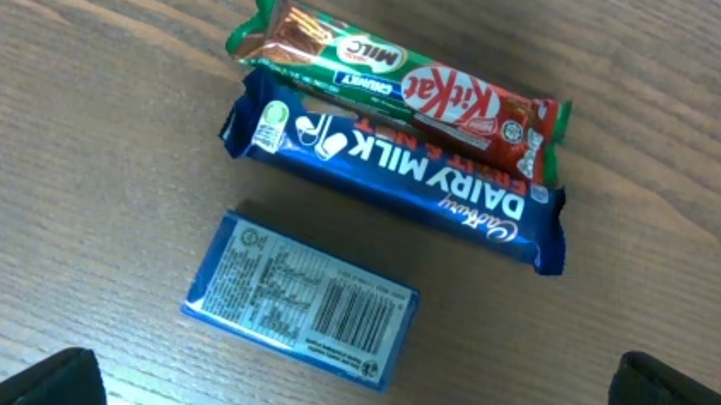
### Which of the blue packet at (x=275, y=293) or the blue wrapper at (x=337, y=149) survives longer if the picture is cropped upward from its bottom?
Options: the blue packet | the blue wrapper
the blue wrapper

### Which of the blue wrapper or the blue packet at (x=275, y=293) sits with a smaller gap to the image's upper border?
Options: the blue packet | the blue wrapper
the blue wrapper

